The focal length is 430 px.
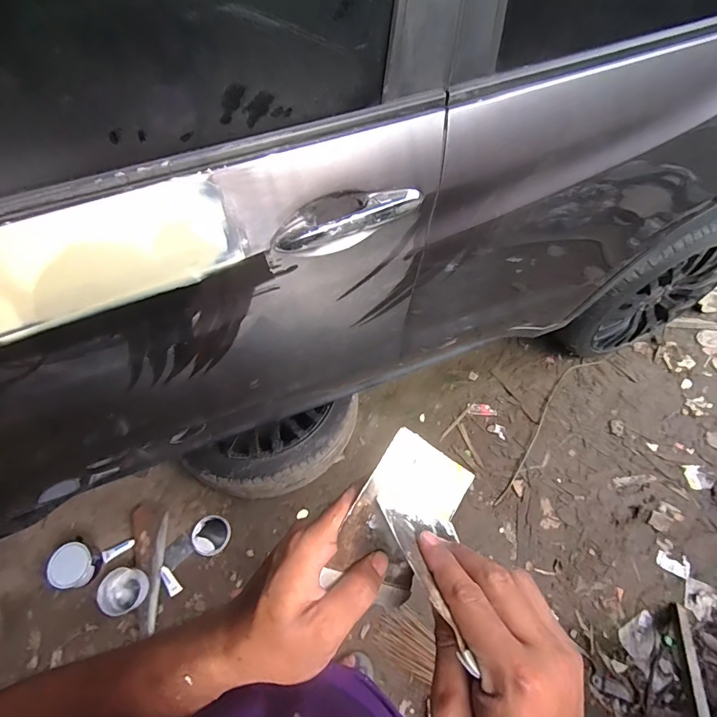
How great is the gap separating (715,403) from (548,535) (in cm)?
88.3

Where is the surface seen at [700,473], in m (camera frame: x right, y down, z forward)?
(1.229, 0.413, 1.528)

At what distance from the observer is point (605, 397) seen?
1.682 m

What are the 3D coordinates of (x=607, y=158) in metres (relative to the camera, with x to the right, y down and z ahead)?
(0.473, -0.379, 0.808)

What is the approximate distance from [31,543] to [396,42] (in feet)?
5.762

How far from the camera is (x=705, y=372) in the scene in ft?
5.678

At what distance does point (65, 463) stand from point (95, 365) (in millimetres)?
437

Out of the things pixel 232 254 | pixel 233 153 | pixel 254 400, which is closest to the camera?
pixel 233 153

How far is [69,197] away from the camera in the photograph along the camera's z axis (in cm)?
56.8

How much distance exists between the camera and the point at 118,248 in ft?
2.004

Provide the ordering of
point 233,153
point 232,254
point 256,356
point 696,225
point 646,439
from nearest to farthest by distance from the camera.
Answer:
point 233,153
point 232,254
point 256,356
point 696,225
point 646,439

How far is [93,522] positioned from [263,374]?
986 millimetres

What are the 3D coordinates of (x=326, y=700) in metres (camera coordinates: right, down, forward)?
(-0.027, 0.292, 0.364)

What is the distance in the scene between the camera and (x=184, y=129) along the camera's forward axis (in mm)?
579

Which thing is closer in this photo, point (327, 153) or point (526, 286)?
point (327, 153)

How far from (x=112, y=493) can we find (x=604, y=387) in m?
1.901

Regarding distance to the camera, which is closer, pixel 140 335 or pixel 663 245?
pixel 140 335

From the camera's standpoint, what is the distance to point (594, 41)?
0.718 meters

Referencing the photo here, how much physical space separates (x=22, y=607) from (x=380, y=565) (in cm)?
154.3

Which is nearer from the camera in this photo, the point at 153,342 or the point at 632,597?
the point at 153,342

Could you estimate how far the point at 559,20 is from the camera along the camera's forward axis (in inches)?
26.47

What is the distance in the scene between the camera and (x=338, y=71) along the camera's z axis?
1.977 feet

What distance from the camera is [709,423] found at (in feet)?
5.284
